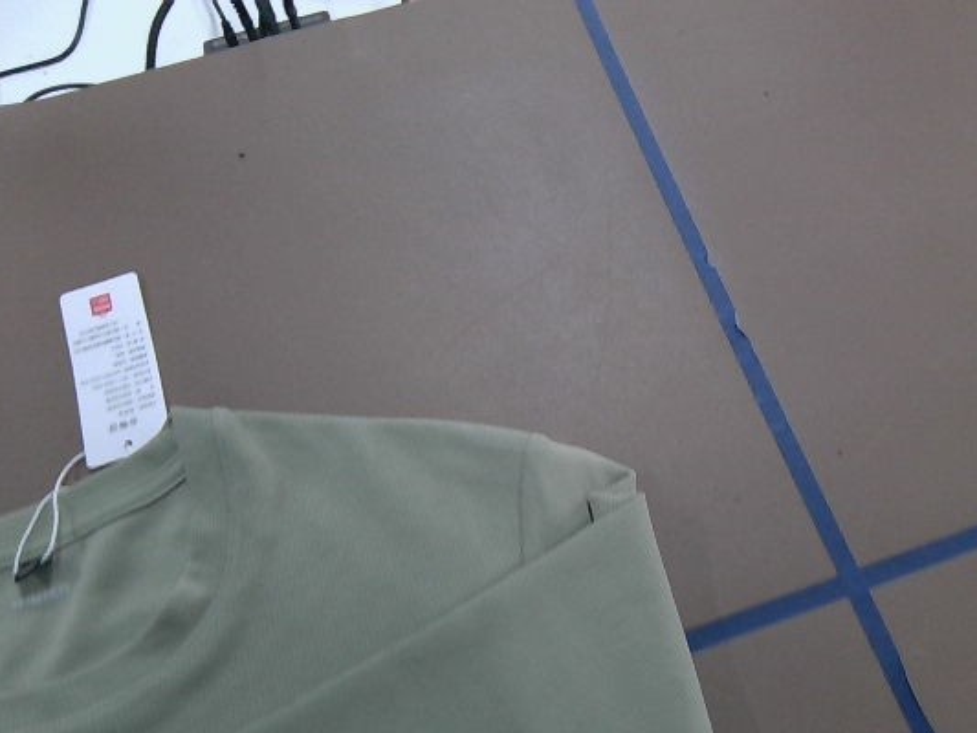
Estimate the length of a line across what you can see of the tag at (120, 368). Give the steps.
True span ≈ 3.9 cm
Edges: (74, 376), (157, 363)
Span in pixels = √((157 − 74)² + (376 − 363)²) = 84 px
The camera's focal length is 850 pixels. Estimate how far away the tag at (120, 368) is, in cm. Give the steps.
Depth = focal length × true span ÷ span in pixels = 850 × 3.9 ÷ 84 = 39.5 cm
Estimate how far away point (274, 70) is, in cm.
47.2
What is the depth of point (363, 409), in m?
0.40
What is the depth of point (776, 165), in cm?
45.2
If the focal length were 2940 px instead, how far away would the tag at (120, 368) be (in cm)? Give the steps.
Depth = focal length × true span ÷ span in pixels = 2940 × 3.9 ÷ 84 = 136.5 cm
